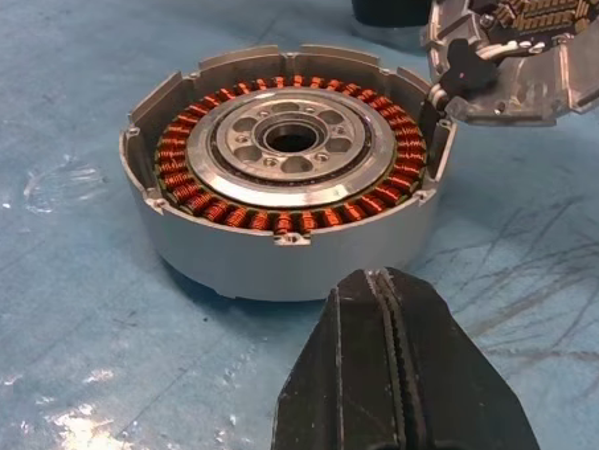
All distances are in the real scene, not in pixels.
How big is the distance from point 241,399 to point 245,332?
19 millimetres

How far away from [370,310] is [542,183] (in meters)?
0.13

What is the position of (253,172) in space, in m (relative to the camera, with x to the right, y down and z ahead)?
(-0.013, -0.014, 0.145)

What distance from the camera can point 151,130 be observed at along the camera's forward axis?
6.34 inches

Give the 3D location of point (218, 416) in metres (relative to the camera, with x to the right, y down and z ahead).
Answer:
(-0.019, 0.046, 0.124)

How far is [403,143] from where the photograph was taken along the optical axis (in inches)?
6.22

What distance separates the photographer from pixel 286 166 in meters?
0.15

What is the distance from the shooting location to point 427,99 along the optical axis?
0.16 meters

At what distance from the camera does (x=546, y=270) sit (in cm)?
15.4

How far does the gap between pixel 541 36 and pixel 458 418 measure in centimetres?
11.6

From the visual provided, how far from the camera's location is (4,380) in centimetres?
13.2

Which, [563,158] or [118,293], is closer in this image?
[118,293]

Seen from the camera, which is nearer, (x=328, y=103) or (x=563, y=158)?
(x=328, y=103)

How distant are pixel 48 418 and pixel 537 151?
0.594 ft

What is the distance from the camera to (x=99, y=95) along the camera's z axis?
0.747ft

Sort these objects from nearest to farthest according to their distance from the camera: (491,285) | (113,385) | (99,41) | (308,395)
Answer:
(308,395)
(113,385)
(491,285)
(99,41)

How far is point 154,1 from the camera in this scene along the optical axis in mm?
300

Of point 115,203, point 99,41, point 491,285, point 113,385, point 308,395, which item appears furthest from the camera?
point 99,41

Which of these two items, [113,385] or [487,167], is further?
[487,167]

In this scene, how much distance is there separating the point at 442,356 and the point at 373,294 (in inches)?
0.66

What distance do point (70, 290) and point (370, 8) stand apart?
197 mm

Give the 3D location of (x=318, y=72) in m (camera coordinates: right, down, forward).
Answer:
(0.007, -0.054, 0.186)

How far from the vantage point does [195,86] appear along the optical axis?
176 mm
